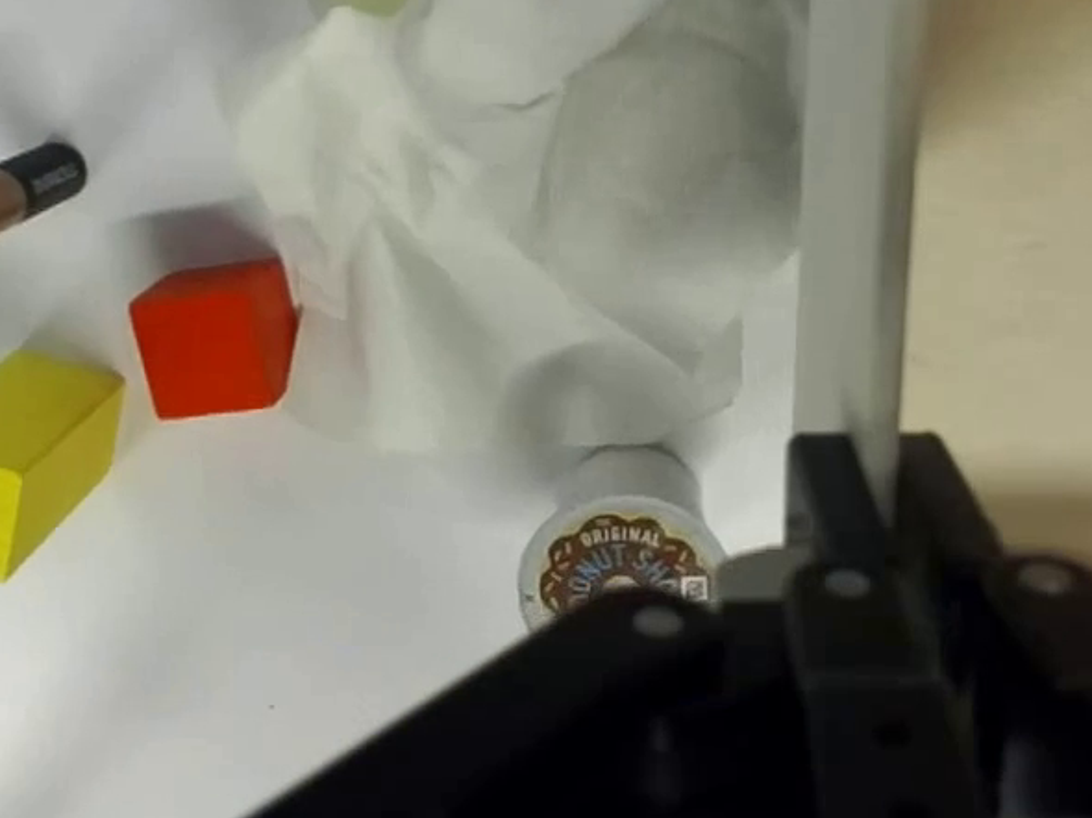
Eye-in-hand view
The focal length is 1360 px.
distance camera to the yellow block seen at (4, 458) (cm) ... 29
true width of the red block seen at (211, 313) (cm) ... 4
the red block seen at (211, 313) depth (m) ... 0.30
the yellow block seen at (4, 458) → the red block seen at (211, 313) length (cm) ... 5
